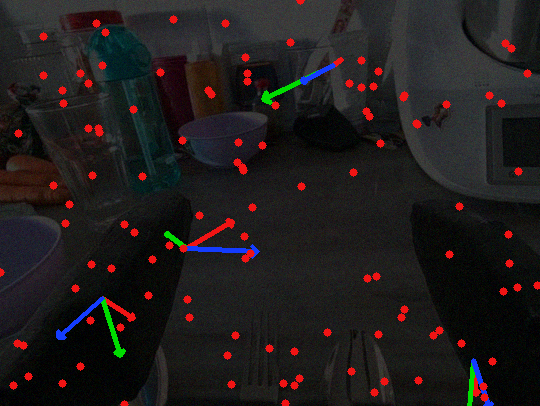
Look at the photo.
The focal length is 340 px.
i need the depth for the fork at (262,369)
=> ~0.209 meters
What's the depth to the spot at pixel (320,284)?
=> ~0.274 meters
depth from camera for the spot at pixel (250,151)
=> ~0.507 meters
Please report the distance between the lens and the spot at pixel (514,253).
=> ~0.067 meters
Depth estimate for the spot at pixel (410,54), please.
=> ~0.383 meters
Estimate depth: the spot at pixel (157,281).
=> ~0.072 meters
